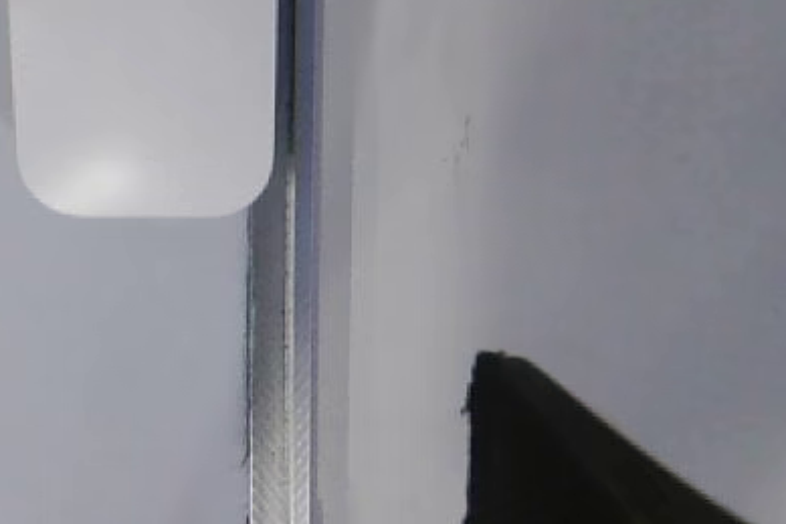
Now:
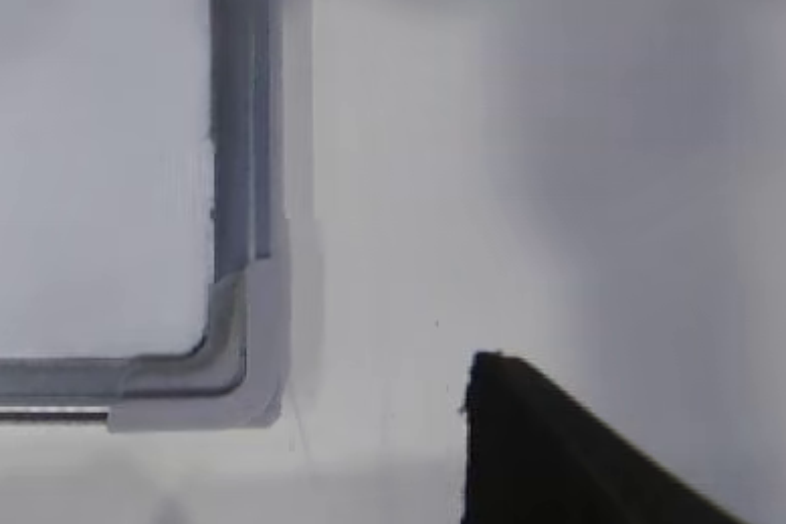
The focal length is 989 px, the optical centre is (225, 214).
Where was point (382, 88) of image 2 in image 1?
[420, 379]
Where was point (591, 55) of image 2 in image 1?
[635, 346]
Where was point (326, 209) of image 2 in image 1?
[359, 499]
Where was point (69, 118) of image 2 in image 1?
[98, 423]
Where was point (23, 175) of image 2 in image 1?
[53, 479]
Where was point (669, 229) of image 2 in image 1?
hidden
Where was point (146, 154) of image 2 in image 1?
[179, 460]
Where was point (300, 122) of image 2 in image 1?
[334, 413]
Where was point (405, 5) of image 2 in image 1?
[447, 294]
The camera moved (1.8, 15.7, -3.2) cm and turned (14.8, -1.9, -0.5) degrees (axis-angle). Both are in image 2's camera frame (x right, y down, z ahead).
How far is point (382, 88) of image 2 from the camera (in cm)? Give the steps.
Same point in image 1: (420, 379)
Lens distortion: small
Without the rotation = (420, 379) rotated by (-14.8, 1.9, 0.5) degrees = (469, 664)
Shift in y = 664 − 88 = 576 px
Pixels from centre = 664 − 214 = 450 px
Depth = (focal length × move down − pixels from centre × move ahead) ÷ shift = (989 × 15.7 − 450 × (-3.2)) ÷ 576 = (15527.3 − (-1440)) ÷ 576 = 16967.3 ÷ 576 = 29.5 cm
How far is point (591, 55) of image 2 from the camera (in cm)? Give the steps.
Same point in image 1: (635, 346)
Lens distortion: small
Without the rotation = (635, 346) rotated by (-14.8, 1.9, 0.5) degrees = (704, 630)
Shift in y = 630 − 55 = 575 px
Pixels from centre = 630 − 214 = 416 px
Depth = (focal length × move down − pixels from centre × move ahead) ÷ shift = (989 × 15.7 − 416 × (-3.2)) ÷ 575 = (15527.3 − (-1331.2)) ÷ 575 = 16858.5 ÷ 575 = 29.3 cm
